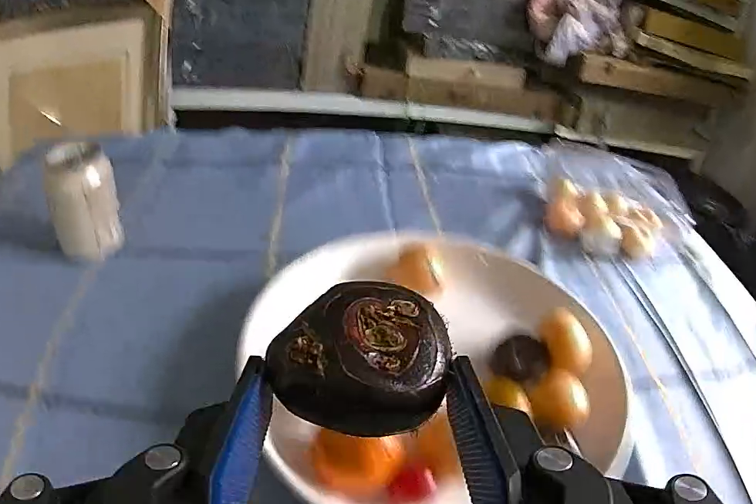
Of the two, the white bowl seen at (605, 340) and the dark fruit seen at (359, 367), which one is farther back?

The white bowl lies farther out.

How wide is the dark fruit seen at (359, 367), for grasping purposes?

It measures about 1.7 inches.

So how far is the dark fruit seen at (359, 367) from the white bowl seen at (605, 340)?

~10.7 inches

